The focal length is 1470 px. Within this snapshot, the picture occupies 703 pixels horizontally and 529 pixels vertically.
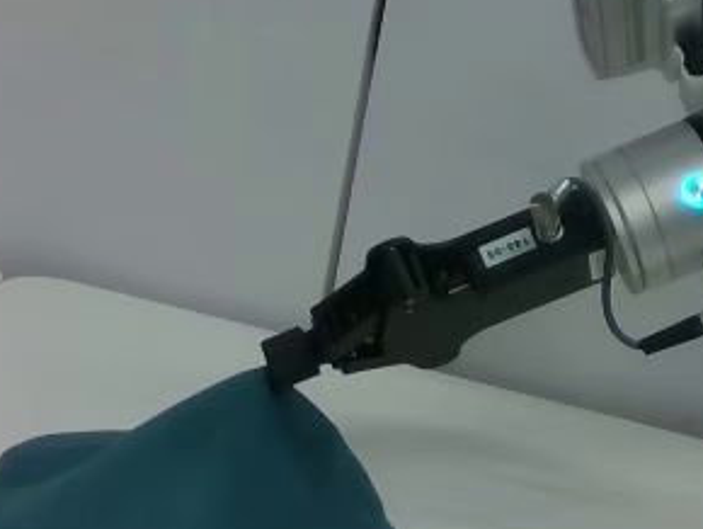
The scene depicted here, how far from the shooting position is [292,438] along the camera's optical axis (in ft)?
1.829

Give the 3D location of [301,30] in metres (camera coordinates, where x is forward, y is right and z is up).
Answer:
(0.806, -0.027, 0.127)

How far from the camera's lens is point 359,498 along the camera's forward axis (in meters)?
0.558

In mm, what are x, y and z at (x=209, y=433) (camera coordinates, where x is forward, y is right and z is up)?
(542, -52, -62)

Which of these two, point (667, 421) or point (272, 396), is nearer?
point (272, 396)

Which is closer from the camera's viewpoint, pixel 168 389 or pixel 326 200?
pixel 168 389

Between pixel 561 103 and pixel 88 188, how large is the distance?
27.6 centimetres

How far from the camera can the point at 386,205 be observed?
815 millimetres

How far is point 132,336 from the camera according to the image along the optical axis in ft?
2.564

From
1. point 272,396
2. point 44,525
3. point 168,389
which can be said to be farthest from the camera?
point 168,389

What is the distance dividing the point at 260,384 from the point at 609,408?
29.5 centimetres

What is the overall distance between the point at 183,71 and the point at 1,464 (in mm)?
319

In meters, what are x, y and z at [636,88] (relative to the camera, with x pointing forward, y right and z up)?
(0.769, 0.146, 0.090)

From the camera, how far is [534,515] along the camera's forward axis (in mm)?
636

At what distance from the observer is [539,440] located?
0.731 m

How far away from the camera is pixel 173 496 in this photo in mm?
513

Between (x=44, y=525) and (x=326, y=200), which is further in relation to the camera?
(x=326, y=200)

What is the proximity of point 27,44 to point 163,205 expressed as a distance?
0.120m

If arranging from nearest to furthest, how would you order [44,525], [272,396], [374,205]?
[44,525], [272,396], [374,205]

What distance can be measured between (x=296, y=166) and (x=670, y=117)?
202 millimetres

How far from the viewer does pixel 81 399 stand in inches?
26.49

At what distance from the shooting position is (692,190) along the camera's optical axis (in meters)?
0.534

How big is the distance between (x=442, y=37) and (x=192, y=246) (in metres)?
0.187
